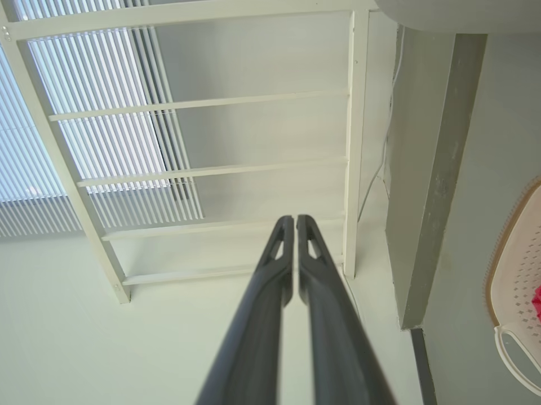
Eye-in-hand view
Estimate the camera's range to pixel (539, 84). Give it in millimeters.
414
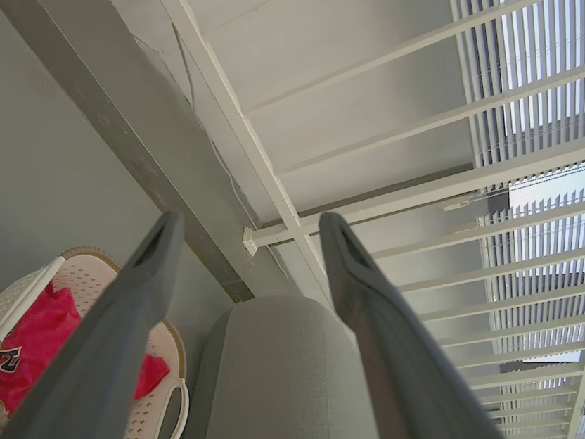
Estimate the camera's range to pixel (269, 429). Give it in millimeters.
556
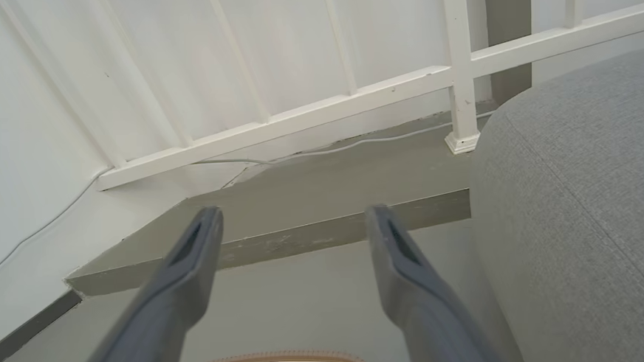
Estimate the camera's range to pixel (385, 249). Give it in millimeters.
89
